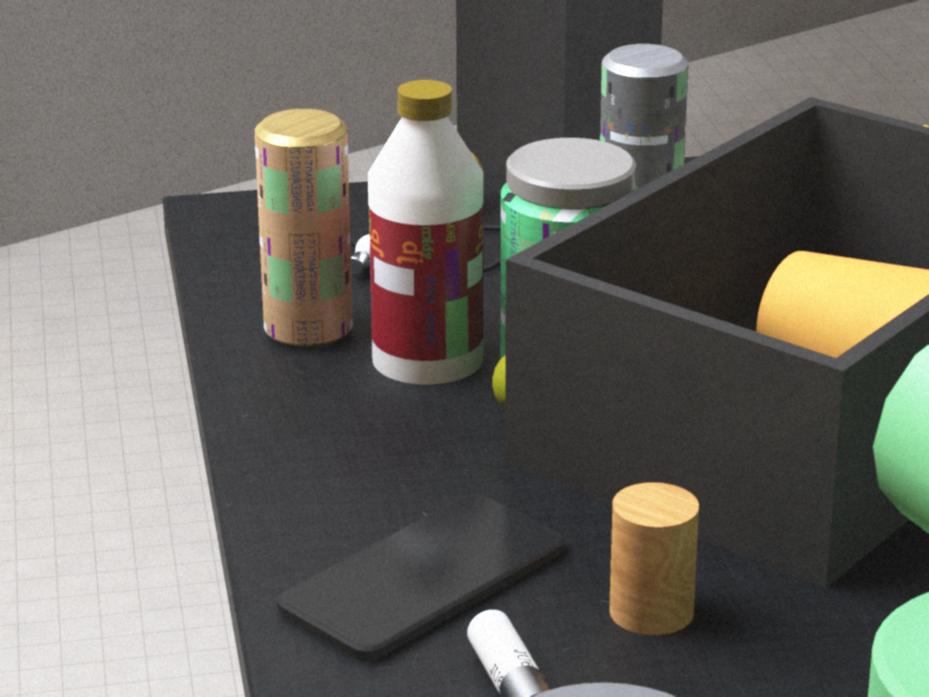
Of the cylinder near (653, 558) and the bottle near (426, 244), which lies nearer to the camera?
the cylinder

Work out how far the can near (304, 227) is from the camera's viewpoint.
133 cm

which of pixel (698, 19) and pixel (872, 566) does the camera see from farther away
pixel (698, 19)

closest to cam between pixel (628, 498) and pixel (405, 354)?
pixel (628, 498)

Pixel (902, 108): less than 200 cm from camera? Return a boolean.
false

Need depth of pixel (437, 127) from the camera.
128 cm

